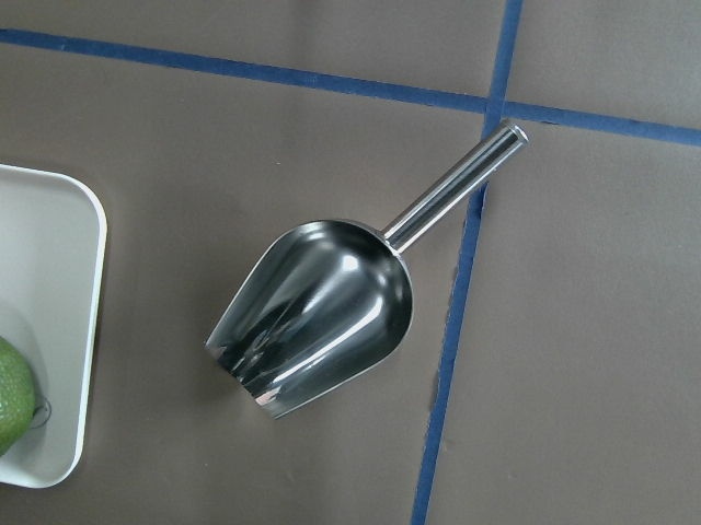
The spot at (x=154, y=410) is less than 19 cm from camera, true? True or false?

false

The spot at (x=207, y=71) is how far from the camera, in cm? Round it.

about 33 cm

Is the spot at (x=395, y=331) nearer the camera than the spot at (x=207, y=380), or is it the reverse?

the spot at (x=395, y=331)

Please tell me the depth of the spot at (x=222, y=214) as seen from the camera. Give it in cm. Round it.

about 34 cm

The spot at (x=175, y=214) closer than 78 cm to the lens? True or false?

true

